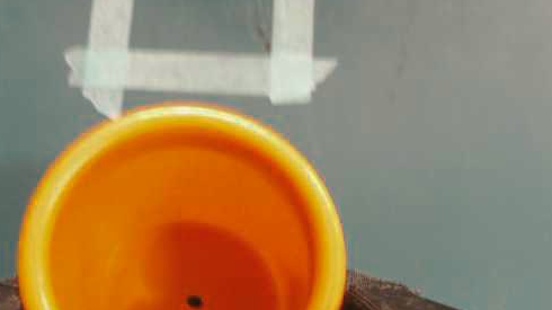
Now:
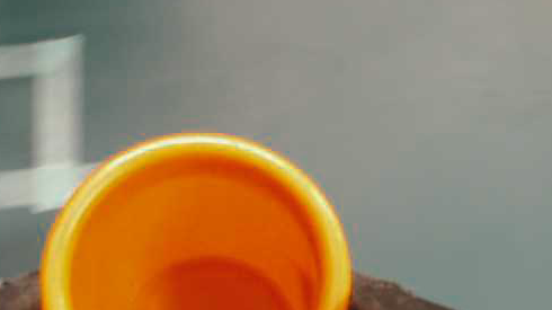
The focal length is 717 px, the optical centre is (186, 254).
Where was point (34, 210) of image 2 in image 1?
[272, 100]
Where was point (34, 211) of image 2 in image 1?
[272, 101]
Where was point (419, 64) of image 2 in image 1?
out of view
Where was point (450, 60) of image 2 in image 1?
out of view
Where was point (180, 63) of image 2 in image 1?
out of view
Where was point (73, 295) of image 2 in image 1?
moved
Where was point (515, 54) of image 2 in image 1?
out of view
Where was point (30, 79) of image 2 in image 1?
out of view
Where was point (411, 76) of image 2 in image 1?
out of view
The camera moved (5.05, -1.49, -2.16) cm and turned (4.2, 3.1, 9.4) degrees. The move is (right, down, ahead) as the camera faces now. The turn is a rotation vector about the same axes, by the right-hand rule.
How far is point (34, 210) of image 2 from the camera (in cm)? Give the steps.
In image 1: (272, 100)
Lens distortion: small
With the camera's turn undone = (272, 100) rotated by (-4.2, -3.1, -9.4) degrees = (211, 146)
Disparity in x = 211 - 34 = 177 px
Pixels from centre = 211 - 186 = 25 px
Depth = (focal length * move right - pixels from centre * move ahead) / disparity = (717 * 5.05 - 25 * (-2.16)) / 177 = (3620.85 - (-54)) / 177 = 3674.85 / 177 = 20.8 cm
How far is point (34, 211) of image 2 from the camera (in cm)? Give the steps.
In image 1: (272, 101)
Lens distortion: small
With the camera's turn undone = (272, 101) rotated by (-4.2, -3.1, -9.4) degrees = (211, 147)
Disparity in x = 211 - 34 = 177 px
Pixels from centre = 211 - 186 = 25 px
Depth = (focal length * move right - pixels from centre * move ahead) / disparity = (717 * 5.05 - 25 * (-2.16)) / 177 = (3620.85 - (-54)) / 177 = 3674.85 / 177 = 20.8 cm
